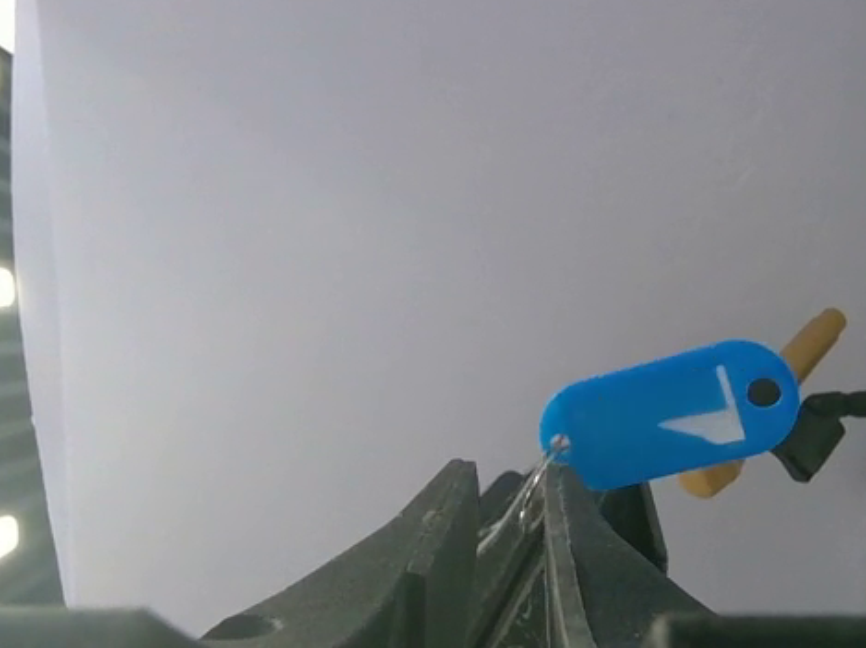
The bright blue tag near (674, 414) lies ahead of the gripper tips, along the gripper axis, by 13mm.
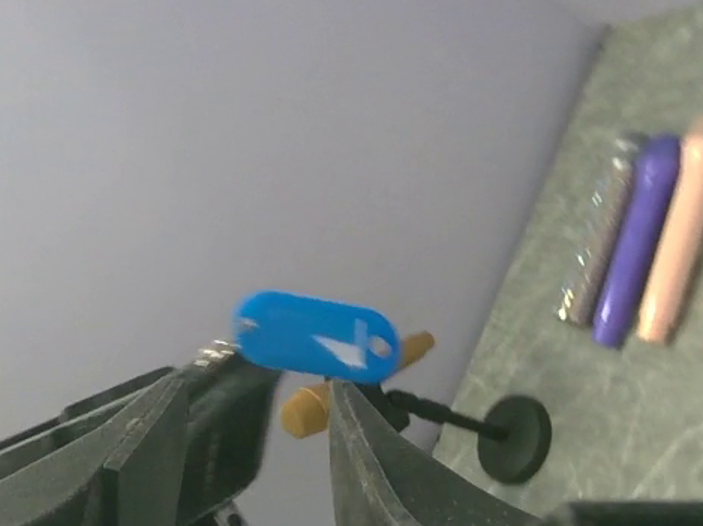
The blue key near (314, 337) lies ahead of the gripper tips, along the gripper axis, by 23mm.
